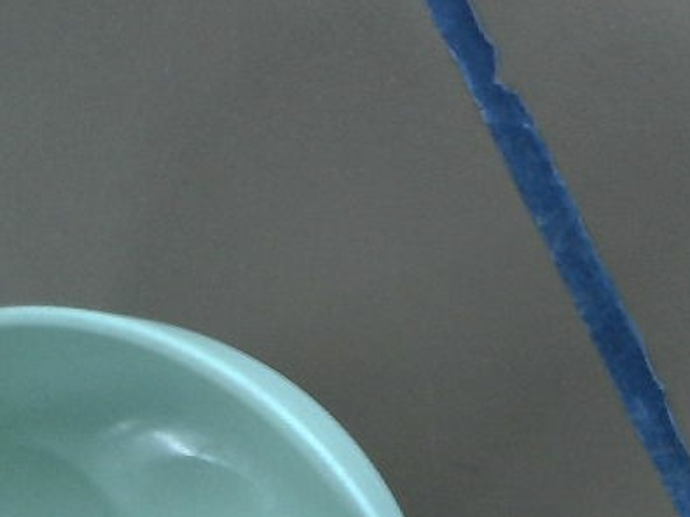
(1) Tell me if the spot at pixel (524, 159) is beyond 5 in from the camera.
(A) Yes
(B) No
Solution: A
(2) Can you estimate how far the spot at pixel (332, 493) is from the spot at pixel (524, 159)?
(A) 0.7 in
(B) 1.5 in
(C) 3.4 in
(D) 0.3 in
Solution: C
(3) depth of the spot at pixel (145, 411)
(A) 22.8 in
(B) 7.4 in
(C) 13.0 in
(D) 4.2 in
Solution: B
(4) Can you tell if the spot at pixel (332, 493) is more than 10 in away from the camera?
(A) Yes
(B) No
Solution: B
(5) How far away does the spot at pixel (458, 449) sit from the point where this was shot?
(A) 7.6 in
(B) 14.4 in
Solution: A
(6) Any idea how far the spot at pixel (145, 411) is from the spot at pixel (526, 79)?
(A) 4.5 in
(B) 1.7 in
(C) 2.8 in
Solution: A
